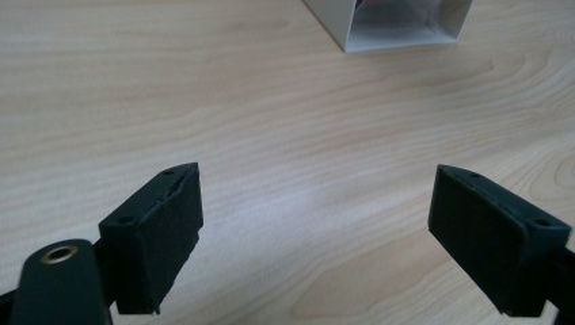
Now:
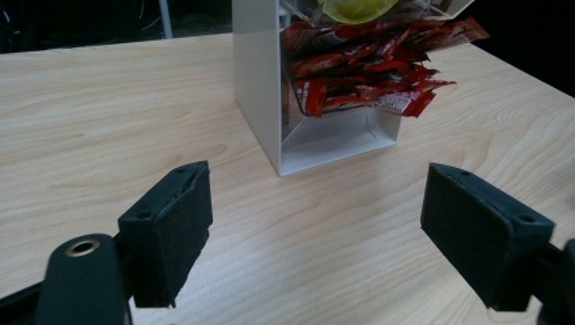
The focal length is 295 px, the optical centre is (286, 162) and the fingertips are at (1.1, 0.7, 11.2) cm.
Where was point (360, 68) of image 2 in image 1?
out of view
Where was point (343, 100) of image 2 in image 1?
out of view
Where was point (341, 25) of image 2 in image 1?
out of view
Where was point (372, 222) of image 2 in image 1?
[438, 99]
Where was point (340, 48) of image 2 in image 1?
out of view
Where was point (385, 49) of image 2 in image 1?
out of view
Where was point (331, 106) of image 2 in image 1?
out of view
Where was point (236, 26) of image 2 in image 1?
out of view
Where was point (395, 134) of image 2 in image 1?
[456, 33]
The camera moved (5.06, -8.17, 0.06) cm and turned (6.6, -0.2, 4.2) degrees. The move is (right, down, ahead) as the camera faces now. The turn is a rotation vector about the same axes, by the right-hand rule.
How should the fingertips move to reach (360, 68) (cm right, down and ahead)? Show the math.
Same point in image 1: out of view, so can't triangulate
Estimated depth ≈ 20.6 cm
Right of the camera = (x - centre x) × depth / focal length = (360 - 286) × 20.6 / 295 = 5.2 cm
Down from the camera = (y - centre y) × depth / focal length = (68 - 162) × 20.6 / 295 = -6.6 cm
From the fingertips = (right, down, depth) - fingertips = (5.2, -6.6, 20.6) - (1.1, 0.7, 11.2) = (4.1, -7.3, 9.4) cm
Between the fingers? no
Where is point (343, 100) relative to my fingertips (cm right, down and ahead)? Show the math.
Same point in image 1: out of view, so can't triangulate
Estimated depth ≈ 19.2 cm
Right of the camera = (x - centre x) × depth / focal length = (343 - 286) × 19.2 / 295 = 3.7 cm
Down from the camera = (y - centre y) × depth / focal length = (100 - 162) × 19.2 / 295 = -4.0 cm
From the fingertips = (right, down, depth) - fingertips = (3.7, -4.0, 19.2) - (1.1, 0.7, 11.2) = (2.6, -4.7, 8.0) cm
Between the fingers? no
